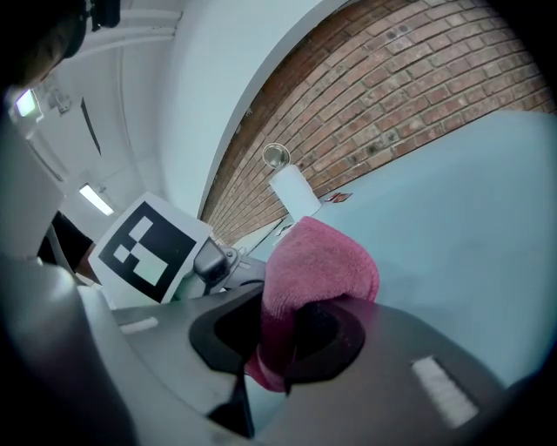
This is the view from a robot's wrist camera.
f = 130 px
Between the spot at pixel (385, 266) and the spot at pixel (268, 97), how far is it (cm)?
85.2
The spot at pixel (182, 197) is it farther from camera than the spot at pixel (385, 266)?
yes
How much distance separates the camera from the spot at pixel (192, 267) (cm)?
8.2
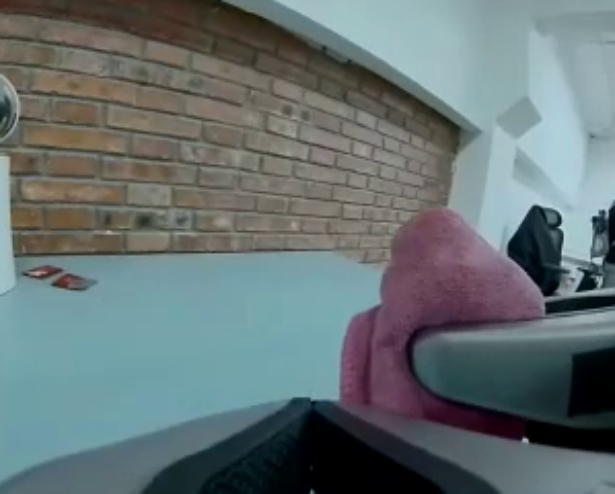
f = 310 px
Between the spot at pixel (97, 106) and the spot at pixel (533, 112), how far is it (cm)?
193.6
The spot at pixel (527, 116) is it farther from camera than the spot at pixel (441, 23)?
yes
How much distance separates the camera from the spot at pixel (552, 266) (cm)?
205.5
